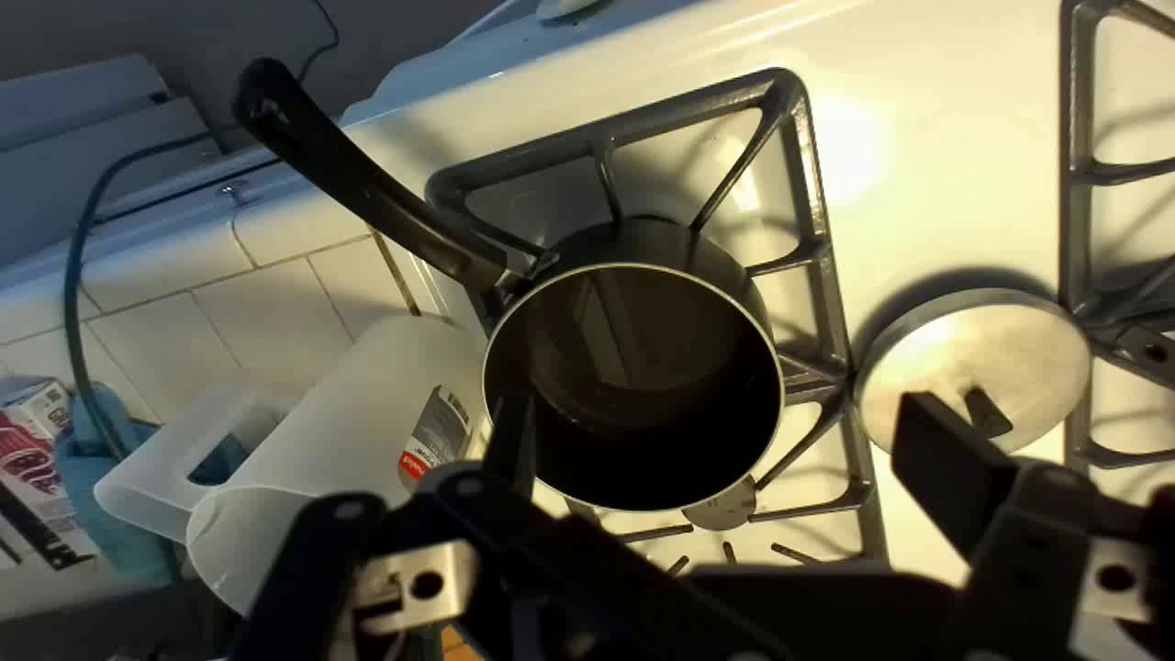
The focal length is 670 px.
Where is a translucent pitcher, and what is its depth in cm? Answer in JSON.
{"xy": [321, 441], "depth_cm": 38.5}
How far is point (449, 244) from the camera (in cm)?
34.8
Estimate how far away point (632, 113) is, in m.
0.43
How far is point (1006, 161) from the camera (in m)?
0.42
